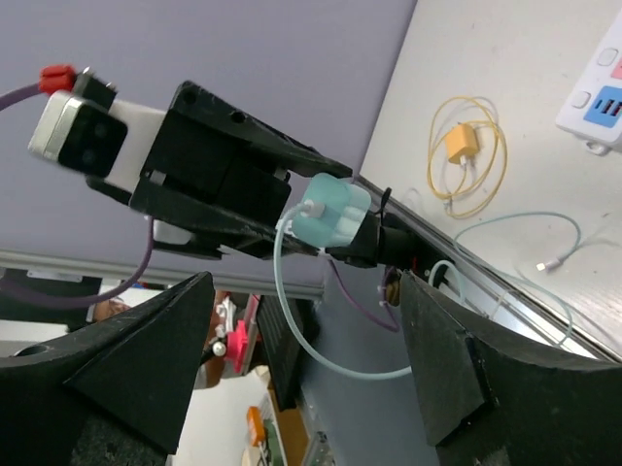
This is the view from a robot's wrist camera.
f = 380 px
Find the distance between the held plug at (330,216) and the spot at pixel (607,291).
Around 0.311 m
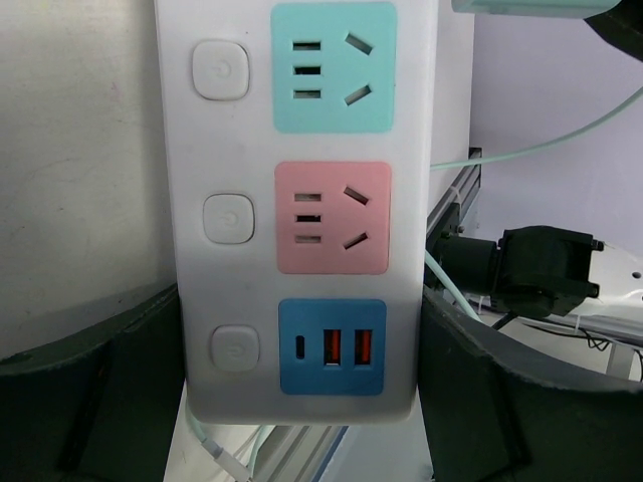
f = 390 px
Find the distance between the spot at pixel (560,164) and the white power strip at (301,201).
Around 0.630 m
